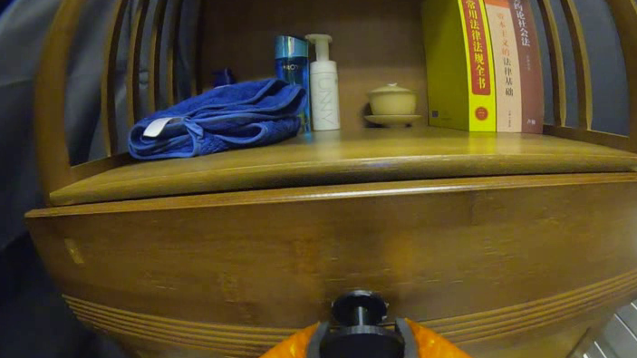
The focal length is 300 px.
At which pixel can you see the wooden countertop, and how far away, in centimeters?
(354, 157), 15.9 centimeters

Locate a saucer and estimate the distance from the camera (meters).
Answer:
(393, 120), 0.415 meters

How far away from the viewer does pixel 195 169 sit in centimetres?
18.0

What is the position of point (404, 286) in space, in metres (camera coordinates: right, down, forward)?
(0.042, 0.061, 0.133)

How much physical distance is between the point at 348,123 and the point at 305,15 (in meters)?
0.249

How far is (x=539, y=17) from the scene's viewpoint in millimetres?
276

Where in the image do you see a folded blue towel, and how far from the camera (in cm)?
[218,118], 25.2 cm

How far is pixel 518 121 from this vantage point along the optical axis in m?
0.313

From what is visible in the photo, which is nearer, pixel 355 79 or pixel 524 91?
pixel 524 91

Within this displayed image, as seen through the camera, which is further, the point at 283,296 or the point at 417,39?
the point at 417,39

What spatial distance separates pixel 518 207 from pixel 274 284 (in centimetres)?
12.9

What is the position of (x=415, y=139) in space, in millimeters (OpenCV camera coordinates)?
(80, -40, 238)

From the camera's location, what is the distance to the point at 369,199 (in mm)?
124

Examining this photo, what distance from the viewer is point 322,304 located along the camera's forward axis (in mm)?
138

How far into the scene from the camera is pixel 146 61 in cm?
33.8

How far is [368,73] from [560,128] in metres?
0.320

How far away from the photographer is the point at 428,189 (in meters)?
0.122

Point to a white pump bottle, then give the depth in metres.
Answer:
(323, 84), 0.440 metres

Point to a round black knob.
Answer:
[360, 338]

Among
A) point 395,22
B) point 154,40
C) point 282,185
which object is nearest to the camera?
point 282,185

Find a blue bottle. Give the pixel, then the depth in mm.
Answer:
(292, 62), 418 mm

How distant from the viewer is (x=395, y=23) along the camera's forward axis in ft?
1.478

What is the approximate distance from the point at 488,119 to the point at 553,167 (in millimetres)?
206
